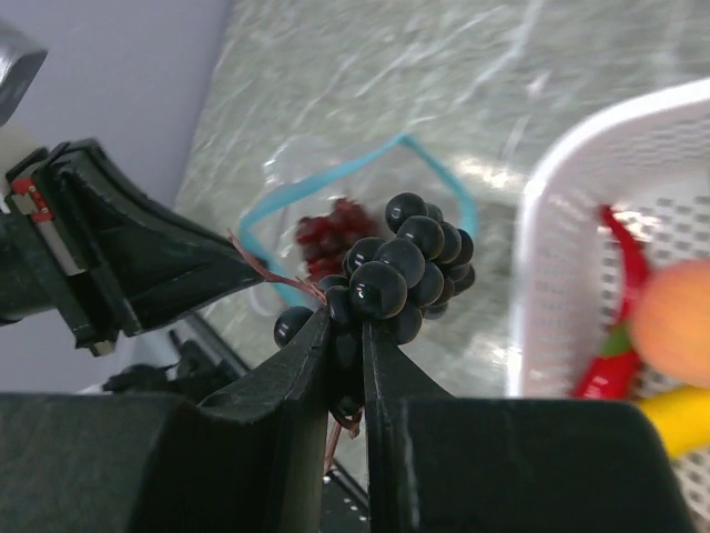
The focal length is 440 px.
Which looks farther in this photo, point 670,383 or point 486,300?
point 486,300

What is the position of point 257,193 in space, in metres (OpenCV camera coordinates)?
(-0.141, -0.094, 0.584)

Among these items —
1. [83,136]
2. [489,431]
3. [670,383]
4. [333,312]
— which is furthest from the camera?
[83,136]

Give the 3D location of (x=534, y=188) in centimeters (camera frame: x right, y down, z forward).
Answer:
(10.6, -4.7, 27.0)

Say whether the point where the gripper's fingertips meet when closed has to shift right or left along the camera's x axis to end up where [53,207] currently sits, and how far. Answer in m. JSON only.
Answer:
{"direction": "left", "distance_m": 0.133}

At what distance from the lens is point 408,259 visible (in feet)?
0.49

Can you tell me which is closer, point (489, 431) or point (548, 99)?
point (489, 431)

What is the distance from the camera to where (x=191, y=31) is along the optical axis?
0.66 m

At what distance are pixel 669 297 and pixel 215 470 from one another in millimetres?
257

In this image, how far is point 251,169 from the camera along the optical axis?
595 mm

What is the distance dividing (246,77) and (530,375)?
547mm

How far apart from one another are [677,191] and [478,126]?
6.48 inches

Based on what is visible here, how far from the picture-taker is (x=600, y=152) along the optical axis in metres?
0.27

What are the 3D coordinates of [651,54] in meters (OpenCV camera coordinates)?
(0.206, -0.149, 0.308)

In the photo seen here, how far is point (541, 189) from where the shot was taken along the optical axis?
0.27 m

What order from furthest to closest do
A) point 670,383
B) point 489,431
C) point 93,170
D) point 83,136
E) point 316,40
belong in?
point 83,136 → point 316,40 → point 670,383 → point 93,170 → point 489,431

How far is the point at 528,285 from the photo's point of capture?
0.898 feet

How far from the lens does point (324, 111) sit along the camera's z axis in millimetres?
512

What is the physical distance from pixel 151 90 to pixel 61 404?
2.418ft

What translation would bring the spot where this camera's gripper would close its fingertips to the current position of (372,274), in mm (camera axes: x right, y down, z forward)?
(8, -15, -9)

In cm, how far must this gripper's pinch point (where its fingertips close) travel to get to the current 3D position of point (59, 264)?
15.1

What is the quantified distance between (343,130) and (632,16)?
28.3 cm

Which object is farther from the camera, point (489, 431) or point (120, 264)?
point (120, 264)

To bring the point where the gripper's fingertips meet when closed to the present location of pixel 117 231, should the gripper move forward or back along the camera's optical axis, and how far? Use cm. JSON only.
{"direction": "forward", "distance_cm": 7.2}

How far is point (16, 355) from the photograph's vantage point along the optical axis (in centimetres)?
68.3

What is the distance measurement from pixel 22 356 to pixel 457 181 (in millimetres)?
732

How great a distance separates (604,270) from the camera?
0.32m
